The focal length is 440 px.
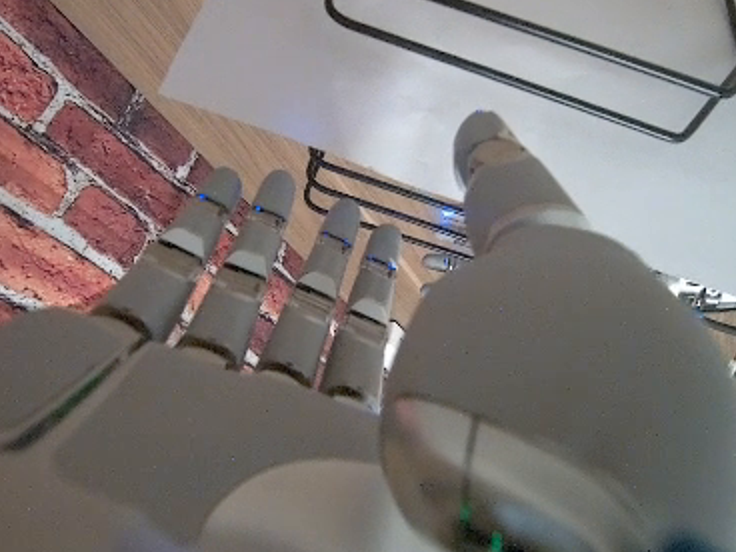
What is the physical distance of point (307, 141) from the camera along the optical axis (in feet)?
0.567

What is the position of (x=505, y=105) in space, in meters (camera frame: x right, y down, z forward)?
(0.056, -0.066, 0.189)

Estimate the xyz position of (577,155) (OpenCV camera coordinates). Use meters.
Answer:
(0.084, -0.046, 0.190)

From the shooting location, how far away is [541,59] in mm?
193

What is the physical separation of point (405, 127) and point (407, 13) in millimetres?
48

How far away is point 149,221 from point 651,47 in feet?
1.593

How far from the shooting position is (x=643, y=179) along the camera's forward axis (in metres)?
0.192

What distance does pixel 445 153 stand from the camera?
7.22 inches

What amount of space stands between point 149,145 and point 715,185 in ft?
1.731

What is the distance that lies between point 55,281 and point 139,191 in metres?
0.135

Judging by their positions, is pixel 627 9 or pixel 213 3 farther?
pixel 627 9

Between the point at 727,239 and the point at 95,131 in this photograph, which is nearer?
the point at 727,239

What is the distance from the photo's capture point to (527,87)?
0.177m

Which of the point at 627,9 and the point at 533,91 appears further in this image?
the point at 627,9

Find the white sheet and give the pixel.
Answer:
(533, 109)

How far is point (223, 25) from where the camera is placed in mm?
175

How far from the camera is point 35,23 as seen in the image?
414mm

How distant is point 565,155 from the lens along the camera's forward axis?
0.619ft
